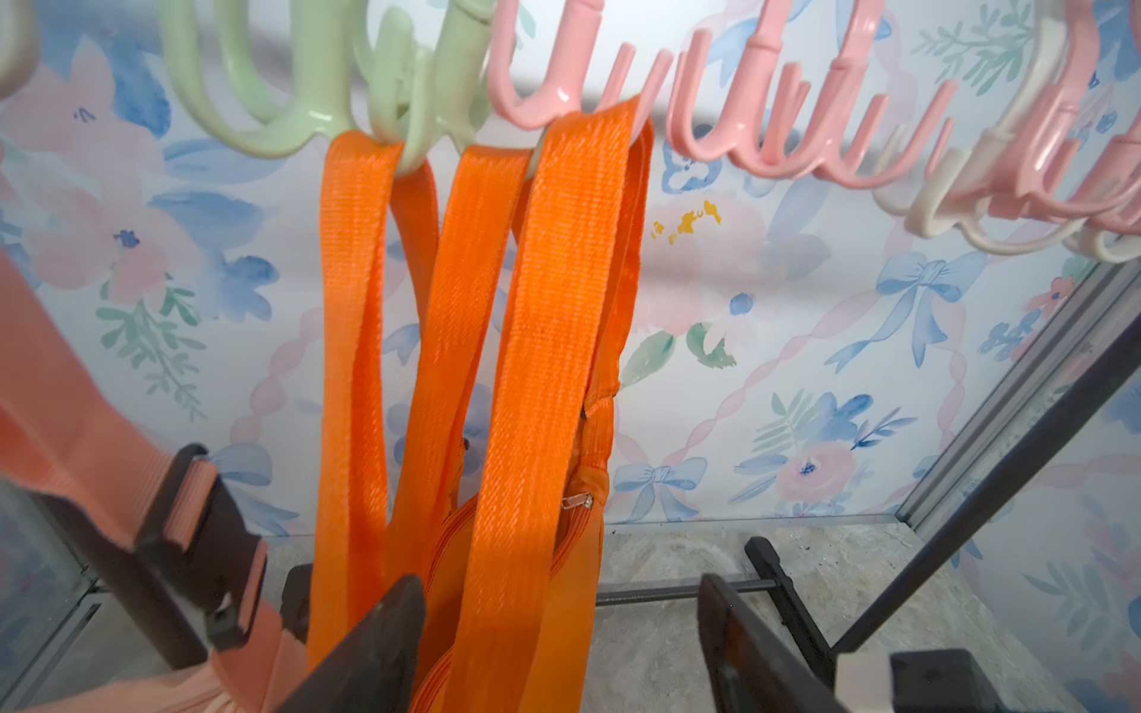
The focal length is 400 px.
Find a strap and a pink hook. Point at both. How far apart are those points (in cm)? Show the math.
Strap: pixel (576, 191), depth: about 11.1 cm
Pink hook: pixel (556, 100), depth: about 12.5 cm
Difference in the image plane: about 3.3 cm
Depth difference = 12.5 - 11.1 = 1.4 cm
Total distance = sqrt(difference in the image plane^2 + depth difference^2) = sqrt(3.3^2 + 1.4^2) = 3.6 cm
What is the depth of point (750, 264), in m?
0.442
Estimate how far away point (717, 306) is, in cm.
46.1
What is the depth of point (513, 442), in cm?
11.3
